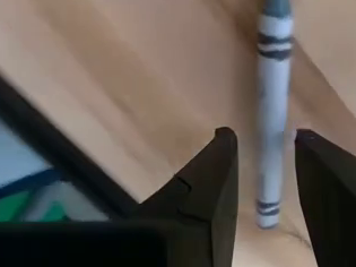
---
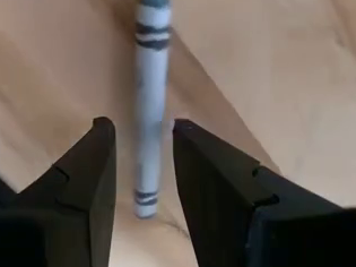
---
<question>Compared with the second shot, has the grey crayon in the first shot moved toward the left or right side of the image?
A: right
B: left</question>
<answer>A</answer>
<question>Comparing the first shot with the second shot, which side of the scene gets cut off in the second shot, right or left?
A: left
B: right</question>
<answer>A</answer>
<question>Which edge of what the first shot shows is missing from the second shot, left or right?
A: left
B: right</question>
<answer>A</answer>
